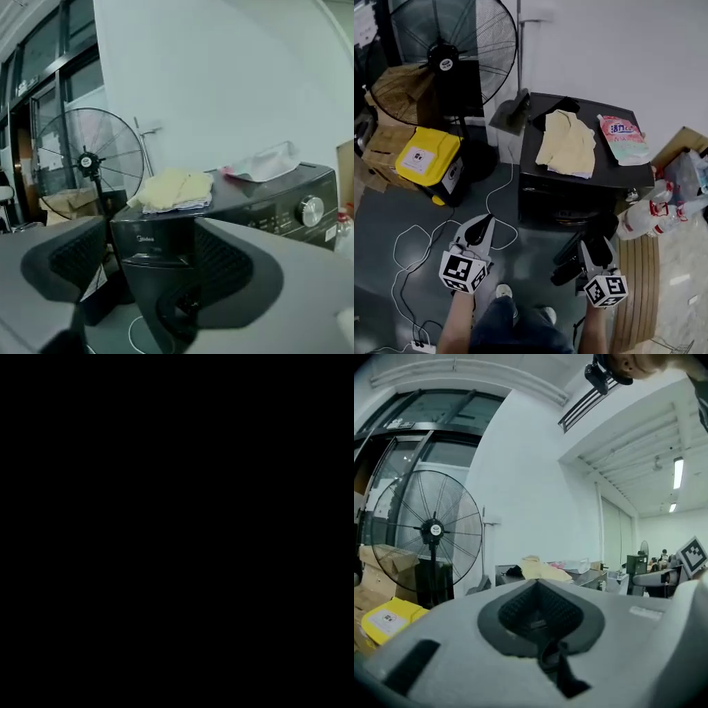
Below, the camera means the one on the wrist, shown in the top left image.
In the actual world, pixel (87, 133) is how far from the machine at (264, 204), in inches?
42.0 in.
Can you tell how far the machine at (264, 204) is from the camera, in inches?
12.2 in.
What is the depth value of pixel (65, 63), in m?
1.263 m.
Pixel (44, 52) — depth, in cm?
136.8 cm.
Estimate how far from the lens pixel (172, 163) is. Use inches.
43.2 in.
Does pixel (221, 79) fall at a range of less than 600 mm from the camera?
No.
